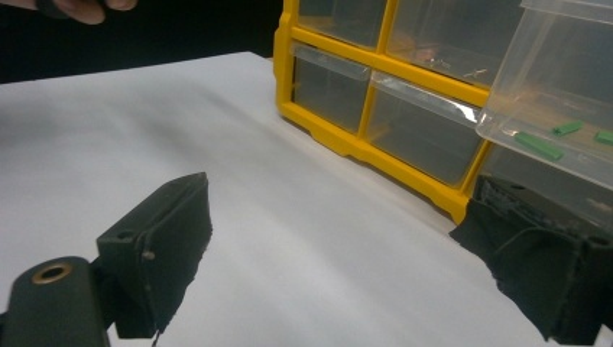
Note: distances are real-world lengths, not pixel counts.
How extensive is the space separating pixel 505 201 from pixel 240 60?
61.3 cm

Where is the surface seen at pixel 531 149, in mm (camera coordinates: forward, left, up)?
(168, -122, 13)

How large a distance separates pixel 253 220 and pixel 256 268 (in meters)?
0.050

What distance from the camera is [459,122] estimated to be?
0.846ft

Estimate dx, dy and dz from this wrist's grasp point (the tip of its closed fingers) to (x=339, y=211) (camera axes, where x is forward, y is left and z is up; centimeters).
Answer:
(18.1, -2.2, -3.0)

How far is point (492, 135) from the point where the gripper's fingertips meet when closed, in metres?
0.119

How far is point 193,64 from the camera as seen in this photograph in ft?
1.898

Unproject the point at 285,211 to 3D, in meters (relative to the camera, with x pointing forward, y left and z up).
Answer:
(0.287, 0.019, -0.035)

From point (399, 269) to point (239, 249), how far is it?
127mm

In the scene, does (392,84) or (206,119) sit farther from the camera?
(206,119)

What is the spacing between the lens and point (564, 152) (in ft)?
0.536

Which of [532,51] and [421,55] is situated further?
[421,55]

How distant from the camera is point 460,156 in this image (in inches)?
11.07

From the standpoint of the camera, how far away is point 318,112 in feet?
1.284

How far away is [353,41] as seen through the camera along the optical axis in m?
0.318

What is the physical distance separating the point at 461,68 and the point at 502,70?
0.350 feet

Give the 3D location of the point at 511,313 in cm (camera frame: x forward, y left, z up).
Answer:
(22.4, -14.7, -10.1)

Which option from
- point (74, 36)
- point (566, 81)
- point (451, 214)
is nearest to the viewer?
point (566, 81)

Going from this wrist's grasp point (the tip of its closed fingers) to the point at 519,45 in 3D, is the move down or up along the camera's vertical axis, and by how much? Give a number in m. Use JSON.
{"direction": "up", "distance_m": 0.069}

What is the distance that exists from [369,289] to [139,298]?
195 mm

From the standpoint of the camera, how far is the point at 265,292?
8.63 inches

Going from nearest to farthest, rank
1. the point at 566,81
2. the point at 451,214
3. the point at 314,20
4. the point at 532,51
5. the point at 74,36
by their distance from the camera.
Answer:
the point at 532,51 < the point at 566,81 < the point at 451,214 < the point at 314,20 < the point at 74,36

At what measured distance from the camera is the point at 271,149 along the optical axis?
0.370 metres

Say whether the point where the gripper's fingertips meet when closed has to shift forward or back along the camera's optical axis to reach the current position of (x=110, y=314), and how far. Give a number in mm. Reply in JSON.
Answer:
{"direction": "back", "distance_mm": 48}

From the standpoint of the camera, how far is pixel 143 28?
52.9cm

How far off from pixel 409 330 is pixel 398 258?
0.199 ft

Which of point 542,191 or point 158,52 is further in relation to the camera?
point 158,52
